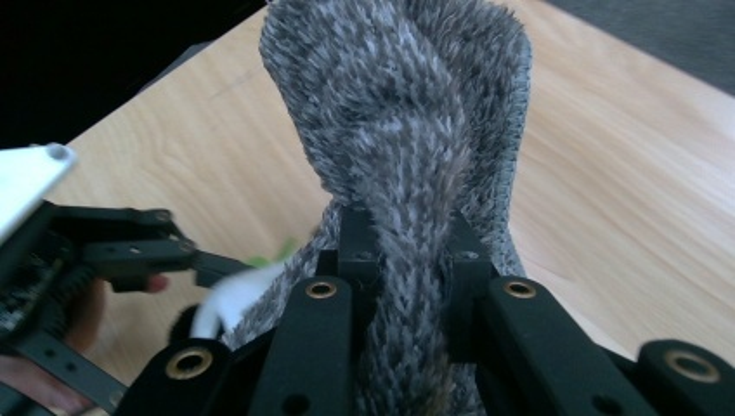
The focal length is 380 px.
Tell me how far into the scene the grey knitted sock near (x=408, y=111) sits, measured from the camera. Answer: 84mm
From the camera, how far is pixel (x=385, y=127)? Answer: 85mm
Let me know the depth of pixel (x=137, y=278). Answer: 205mm
